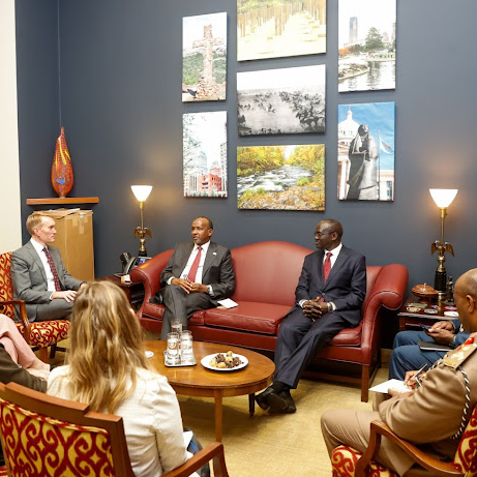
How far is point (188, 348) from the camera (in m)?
3.67
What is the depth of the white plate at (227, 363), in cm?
363.1
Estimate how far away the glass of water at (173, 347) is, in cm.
364.6
